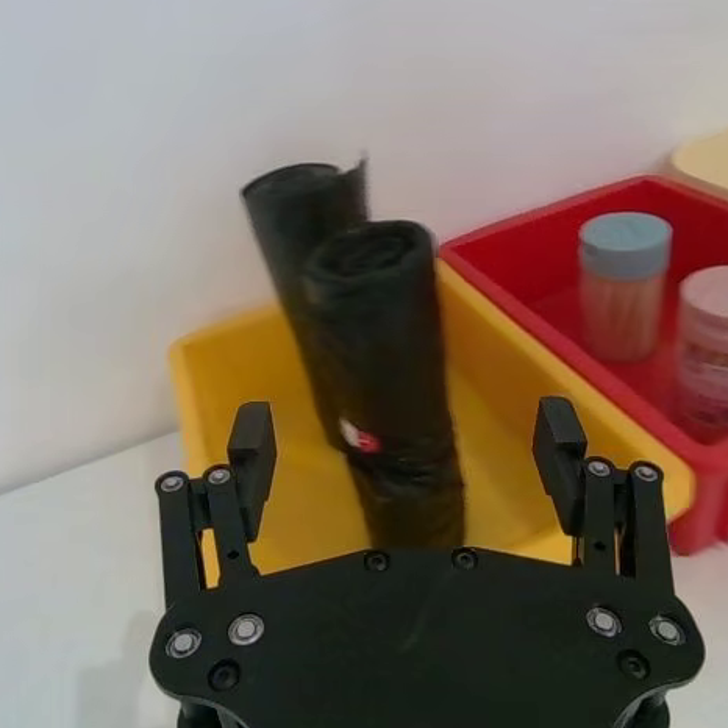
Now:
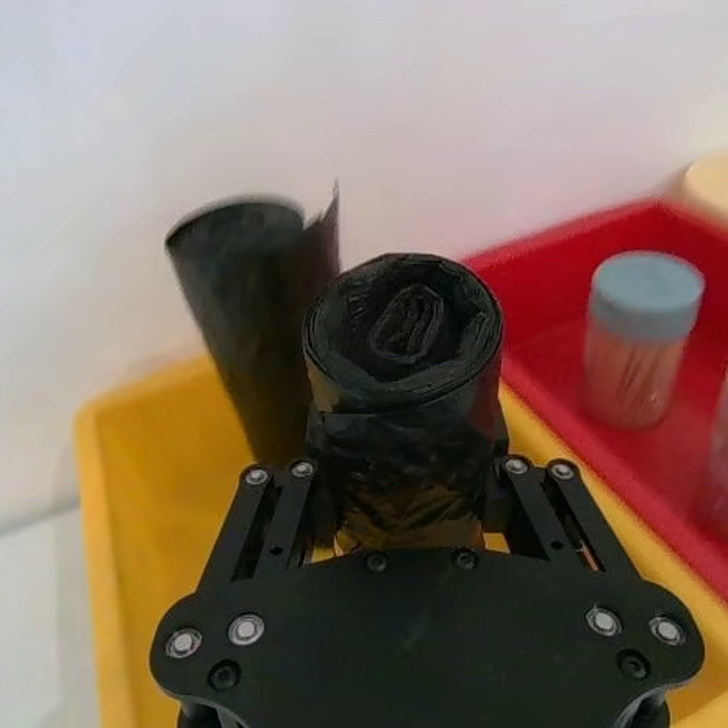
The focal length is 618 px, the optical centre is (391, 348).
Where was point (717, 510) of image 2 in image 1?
[685, 410]
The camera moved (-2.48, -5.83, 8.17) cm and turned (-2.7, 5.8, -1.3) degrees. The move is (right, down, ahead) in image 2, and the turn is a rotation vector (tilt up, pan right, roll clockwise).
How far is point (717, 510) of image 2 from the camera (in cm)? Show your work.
Same point in image 1: (685, 410)
Lens distortion: small
Corrected for the turn = (685, 410) rotated by (2.7, -5.8, 1.3) degrees = (610, 384)
Shift in y = 384 - 510 = -126 px
Pixels from centre = 384 - 348 = 36 px
Depth = (focal length * move down - pixels from centre * move ahead) / shift = (618 * (-5.83) - 36 * 8.17) / (-126) = (-3602.94 - 294.12) / (-126) = -3897.06 / (-126) = 30.9 cm
